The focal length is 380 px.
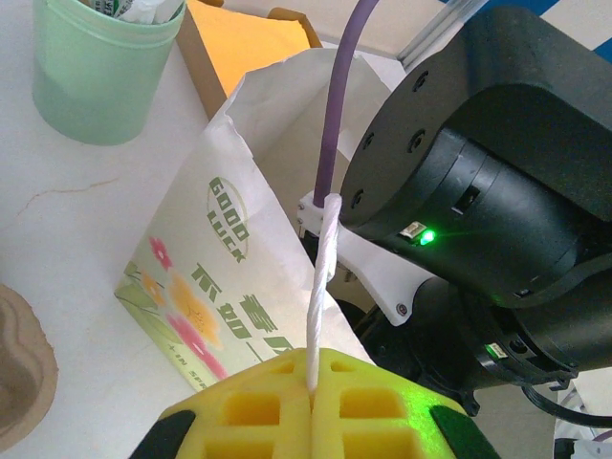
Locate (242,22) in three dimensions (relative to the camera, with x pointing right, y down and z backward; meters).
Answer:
(-0.087, -0.281, -0.509)

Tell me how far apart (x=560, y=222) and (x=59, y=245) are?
14.38 inches

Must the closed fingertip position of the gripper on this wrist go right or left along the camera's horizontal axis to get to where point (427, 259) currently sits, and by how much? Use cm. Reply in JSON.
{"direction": "right", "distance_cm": 3.3}

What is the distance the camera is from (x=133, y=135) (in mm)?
400

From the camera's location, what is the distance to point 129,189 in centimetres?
38.2

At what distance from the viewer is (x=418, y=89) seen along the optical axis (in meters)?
0.11

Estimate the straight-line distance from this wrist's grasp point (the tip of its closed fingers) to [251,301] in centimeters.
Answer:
8.0

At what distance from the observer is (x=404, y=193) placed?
93mm

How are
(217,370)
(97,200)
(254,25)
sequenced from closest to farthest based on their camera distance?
(217,370), (97,200), (254,25)

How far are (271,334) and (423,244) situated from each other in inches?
3.76

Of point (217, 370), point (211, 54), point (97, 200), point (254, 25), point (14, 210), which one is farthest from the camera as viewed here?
point (254, 25)

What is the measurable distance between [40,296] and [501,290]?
339 mm

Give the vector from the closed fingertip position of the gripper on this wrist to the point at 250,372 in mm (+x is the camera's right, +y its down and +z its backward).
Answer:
(-13, -5, 16)

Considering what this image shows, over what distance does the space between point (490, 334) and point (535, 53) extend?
0.359 ft

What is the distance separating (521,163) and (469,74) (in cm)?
2.4

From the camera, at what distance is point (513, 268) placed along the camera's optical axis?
0.330ft

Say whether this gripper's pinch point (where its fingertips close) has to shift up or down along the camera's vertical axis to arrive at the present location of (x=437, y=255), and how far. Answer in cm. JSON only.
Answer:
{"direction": "up", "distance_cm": 2.8}

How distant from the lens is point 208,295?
0.20m

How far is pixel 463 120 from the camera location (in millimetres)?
84

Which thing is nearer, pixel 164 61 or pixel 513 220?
pixel 513 220

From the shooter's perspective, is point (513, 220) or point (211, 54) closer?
point (513, 220)

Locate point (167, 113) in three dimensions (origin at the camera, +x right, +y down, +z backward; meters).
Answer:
(-0.165, -0.137, -0.444)

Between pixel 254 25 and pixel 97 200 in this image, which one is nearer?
pixel 97 200

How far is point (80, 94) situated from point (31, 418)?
0.25 meters

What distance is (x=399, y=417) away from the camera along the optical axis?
0.209 feet

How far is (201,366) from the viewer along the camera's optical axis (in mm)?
278

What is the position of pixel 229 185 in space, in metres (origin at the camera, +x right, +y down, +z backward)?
(-0.030, -0.017, -0.146)
